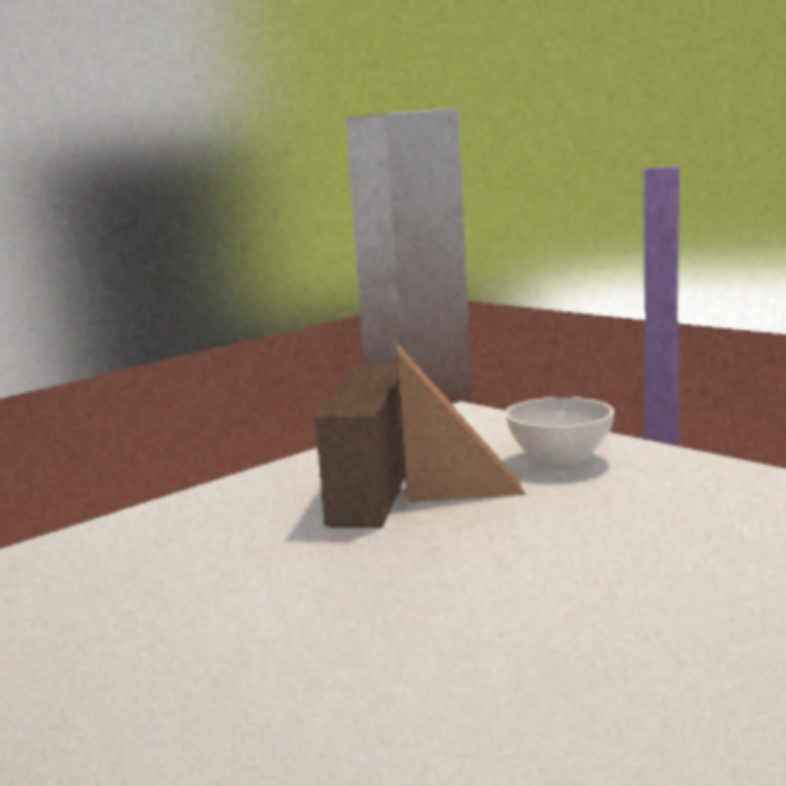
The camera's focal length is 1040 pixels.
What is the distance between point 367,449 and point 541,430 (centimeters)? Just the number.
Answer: 20.9
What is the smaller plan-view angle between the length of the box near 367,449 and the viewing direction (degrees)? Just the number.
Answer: 10
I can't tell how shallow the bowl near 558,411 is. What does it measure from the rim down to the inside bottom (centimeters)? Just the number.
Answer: 5.3
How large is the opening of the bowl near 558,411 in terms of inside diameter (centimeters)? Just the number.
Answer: 10.7
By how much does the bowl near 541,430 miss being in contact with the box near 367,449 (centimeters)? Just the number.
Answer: 10.5
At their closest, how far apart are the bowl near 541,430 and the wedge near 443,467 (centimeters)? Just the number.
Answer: 3.3
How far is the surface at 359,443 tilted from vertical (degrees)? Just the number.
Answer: 0
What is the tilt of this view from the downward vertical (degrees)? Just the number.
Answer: 75
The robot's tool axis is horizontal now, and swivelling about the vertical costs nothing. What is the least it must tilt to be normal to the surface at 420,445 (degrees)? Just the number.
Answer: 0
